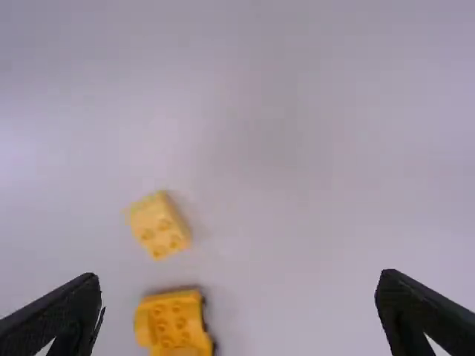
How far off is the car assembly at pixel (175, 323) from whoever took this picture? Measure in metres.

0.241

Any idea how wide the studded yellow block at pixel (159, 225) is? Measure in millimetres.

40

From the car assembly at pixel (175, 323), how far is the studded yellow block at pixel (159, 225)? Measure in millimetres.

86

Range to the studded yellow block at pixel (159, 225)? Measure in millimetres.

226

